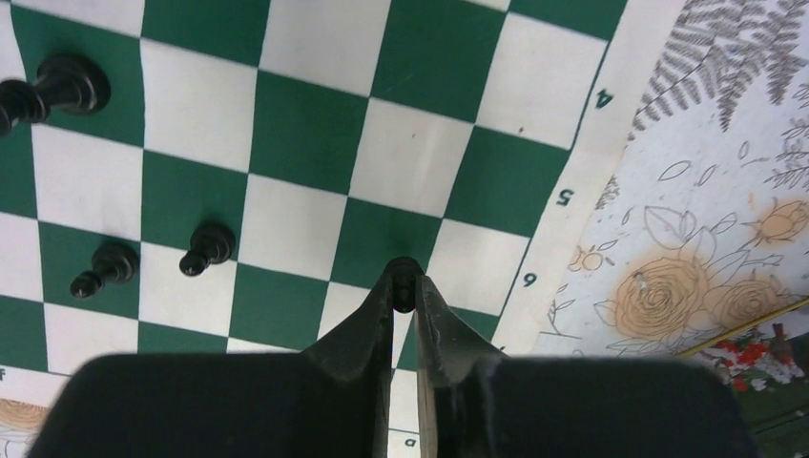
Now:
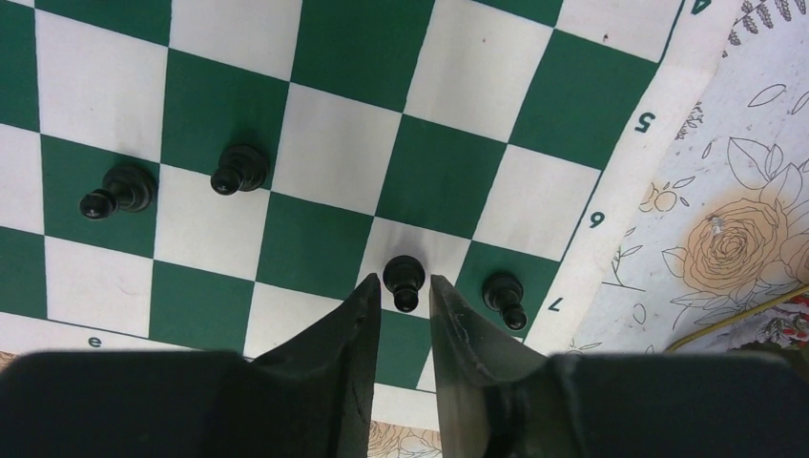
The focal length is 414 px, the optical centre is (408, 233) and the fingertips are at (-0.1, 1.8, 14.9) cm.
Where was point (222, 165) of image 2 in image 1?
[192, 245]
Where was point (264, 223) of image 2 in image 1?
[233, 289]
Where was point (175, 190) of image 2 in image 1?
[154, 263]
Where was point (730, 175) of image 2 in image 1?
[649, 237]
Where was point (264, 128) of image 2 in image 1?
[228, 211]
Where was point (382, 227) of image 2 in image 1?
[336, 290]
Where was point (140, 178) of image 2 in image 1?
[123, 256]
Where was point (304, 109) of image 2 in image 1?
[262, 195]
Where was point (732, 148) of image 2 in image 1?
[648, 215]
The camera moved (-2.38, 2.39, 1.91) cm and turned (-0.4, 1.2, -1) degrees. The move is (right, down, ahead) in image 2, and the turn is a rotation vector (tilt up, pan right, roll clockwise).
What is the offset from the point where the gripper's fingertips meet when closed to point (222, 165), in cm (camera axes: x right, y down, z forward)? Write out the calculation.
Same point in image 1: (192, 245)
Lens distortion: small
Corrected for the turn = (192, 245) rotated by (0.4, -1.2, 1) degrees = (181, 238)
Shift in y = 238 - 165 = 73 px
Pixels from centre = 238 - 233 = 5 px
Depth = (focal length * move down - pixels from centre * move ahead) / shift = (414 * 2.39 - 5 * 1.91) / 73 = (989.46 - 9.55) / 73 = 979.91 / 73 = 13.4 cm
Right of the camera = (x - centre x) * depth / focal length = (222 - 408) * 13.4 / 414 = -6.0 cm
Down from the camera = (y - centre y) * depth / focal length = (165 - 233) * 13.4 / 414 = -2.2 cm
Offset = (right, down, depth) - fingertips = (-6.0, -2.2, 13.4) - (-0.1, 1.8, 14.9) = (-5.9, -4.0, -1.5) cm
Between the fingers? no
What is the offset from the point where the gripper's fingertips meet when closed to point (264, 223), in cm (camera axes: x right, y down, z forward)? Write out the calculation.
Same point in image 1: (233, 289)
Lens distortion: small
Corrected for the turn = (233, 289) rotated by (0.4, -1.2, 1) degrees = (222, 283)
Shift in y = 283 - 223 = 60 px
Pixels from centre = 283 - 233 = 50 px
Depth = (focal length * move down - pixels from centre * move ahead) / shift = (414 * 2.39 - 50 * 1.91) / 60 = (989.46 - 95.5) / 60 = 893.96 / 60 = 14.9 cm
Right of the camera = (x - centre x) * depth / focal length = (264 - 408) * 14.9 / 414 = -5.2 cm
Down from the camera = (y - centre y) * depth / focal length = (223 - 233) * 14.9 / 414 = -0.4 cm
Offset = (right, down, depth) - fingertips = (-5.2, -0.4, 14.9) - (-0.1, 1.8, 14.9) = (-5.1, -2.2, 0.0) cm
Between the fingers? no
